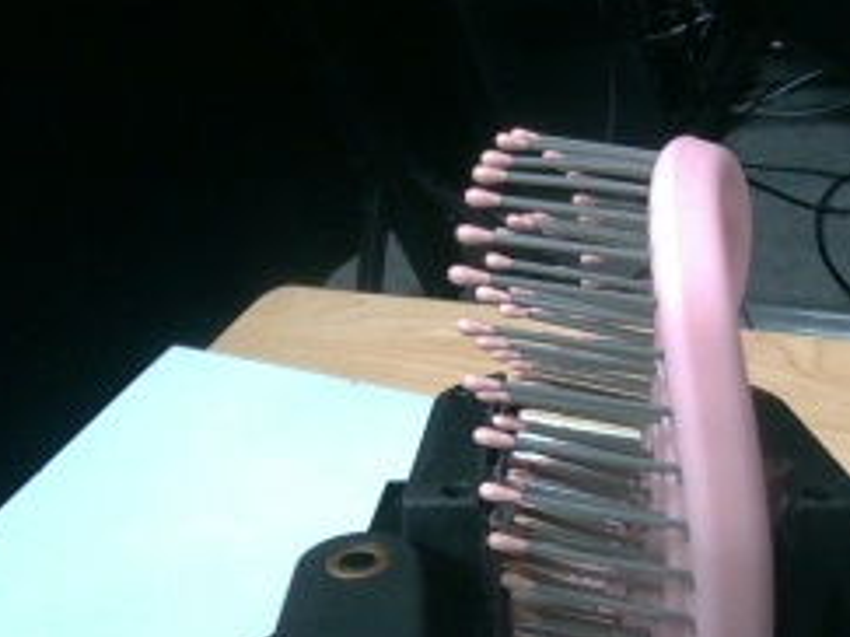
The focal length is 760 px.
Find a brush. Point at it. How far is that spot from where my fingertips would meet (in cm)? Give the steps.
Where the fingertips would meet: at (587, 446), depth ≈ 11.2 cm
Brush: at (627, 516), depth ≈ 7.7 cm
Ahead = object depth - fingertip depth = 7.7 - 11.2 = -3.5 cm
Right of the fingertips ≈ 0.1 cm
Down from the fingertips ≈ 0.5 cm
Total distance = √(ahead² + right² + down²) = √((-3.5)² + 0.1² + 0.5²) = 3.5 cm
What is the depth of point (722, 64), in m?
1.725
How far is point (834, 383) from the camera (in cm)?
35.4
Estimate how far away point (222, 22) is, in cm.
124.1
